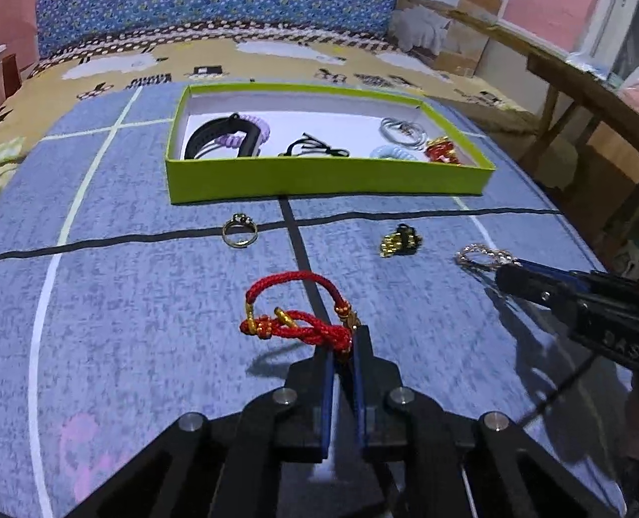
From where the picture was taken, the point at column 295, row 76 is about 0.61 meters away.
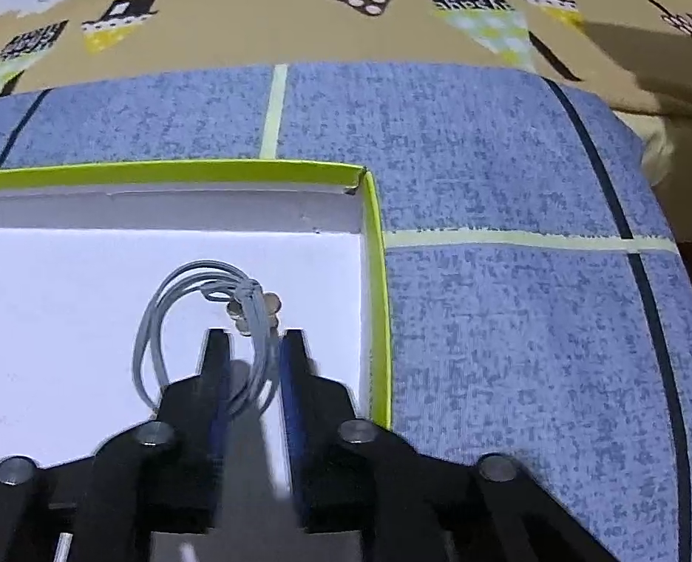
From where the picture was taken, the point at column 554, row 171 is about 0.19 meters away.
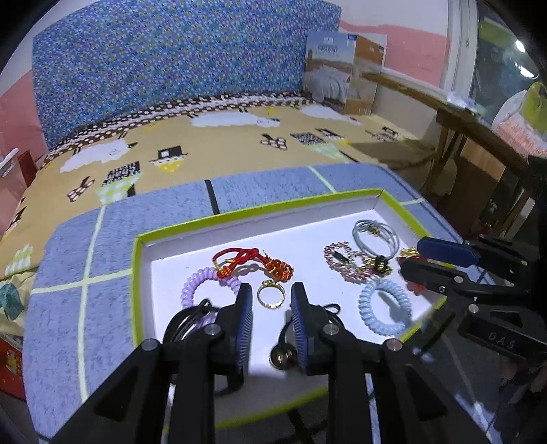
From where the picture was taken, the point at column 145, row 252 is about 0.16 meters away.
